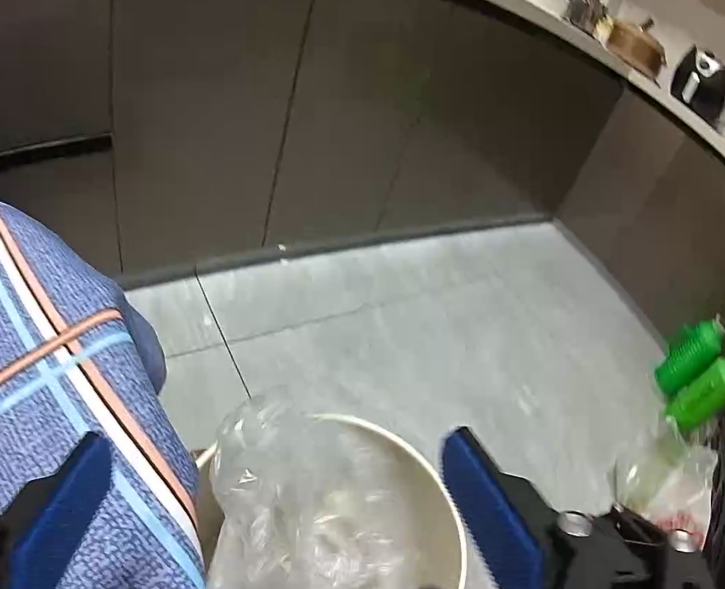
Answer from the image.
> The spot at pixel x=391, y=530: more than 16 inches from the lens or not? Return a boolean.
false
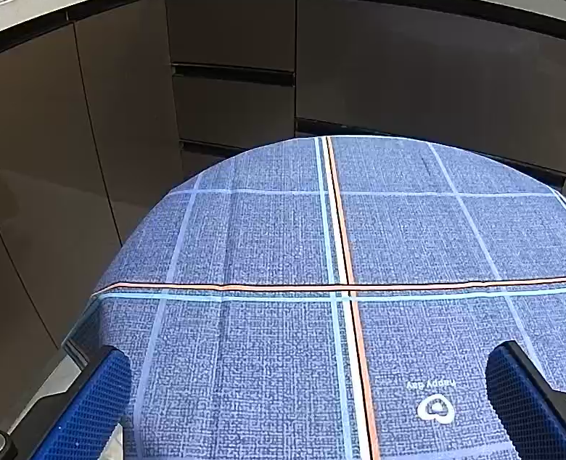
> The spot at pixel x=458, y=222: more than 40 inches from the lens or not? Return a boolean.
false
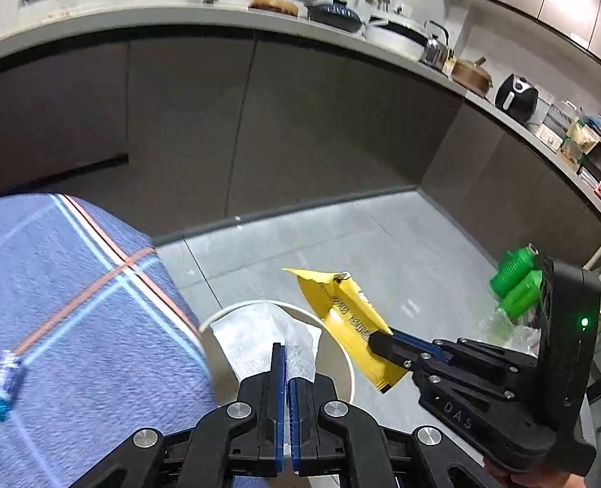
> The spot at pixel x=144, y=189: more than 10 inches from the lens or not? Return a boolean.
true
